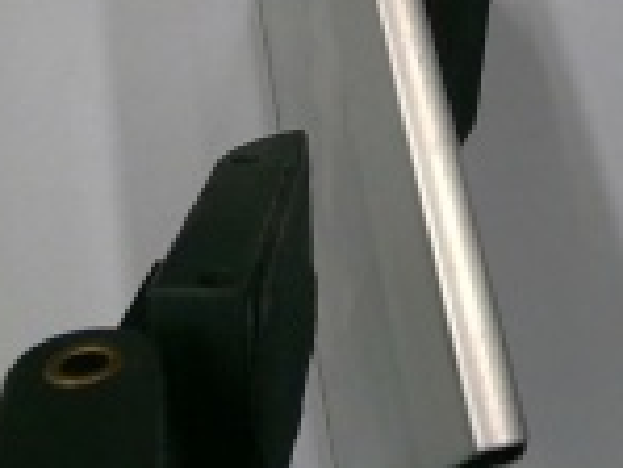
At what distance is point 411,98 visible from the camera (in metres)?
0.092

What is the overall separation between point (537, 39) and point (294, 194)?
0.204 metres

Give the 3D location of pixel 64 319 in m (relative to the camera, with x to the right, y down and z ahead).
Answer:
(-0.068, 0.023, 0.265)

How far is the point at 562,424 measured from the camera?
243 mm

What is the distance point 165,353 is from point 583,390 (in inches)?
7.61

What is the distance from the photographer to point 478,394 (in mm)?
91

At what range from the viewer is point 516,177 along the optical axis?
26.2 centimetres

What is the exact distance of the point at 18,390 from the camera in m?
0.069

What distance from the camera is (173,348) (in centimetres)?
7.4

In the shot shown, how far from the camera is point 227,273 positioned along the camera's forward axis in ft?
0.244

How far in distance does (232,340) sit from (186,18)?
231 mm

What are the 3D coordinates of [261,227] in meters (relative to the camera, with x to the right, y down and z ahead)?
(-0.004, -0.001, 0.082)

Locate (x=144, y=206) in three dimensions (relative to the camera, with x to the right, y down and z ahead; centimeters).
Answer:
(-4.8, -0.8, 27.2)

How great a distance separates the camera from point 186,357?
0.242ft

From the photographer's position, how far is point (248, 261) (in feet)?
0.249
